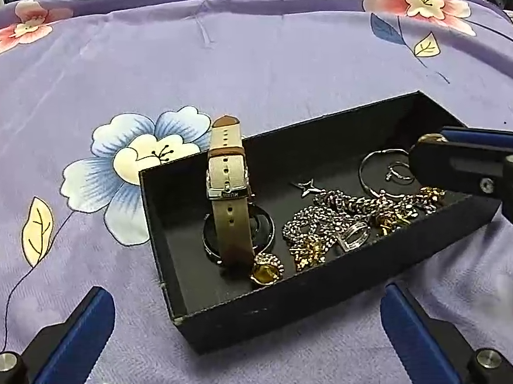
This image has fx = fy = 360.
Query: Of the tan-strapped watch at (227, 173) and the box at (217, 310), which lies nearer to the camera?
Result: The box sits closer.
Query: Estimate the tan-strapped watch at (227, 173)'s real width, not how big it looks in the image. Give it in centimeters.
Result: 1.9 centimeters, roughly.
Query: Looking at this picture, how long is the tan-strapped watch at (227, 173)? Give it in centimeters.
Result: close to 8.3 centimeters
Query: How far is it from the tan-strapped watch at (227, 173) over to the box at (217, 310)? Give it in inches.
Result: The distance is about 2.4 inches.
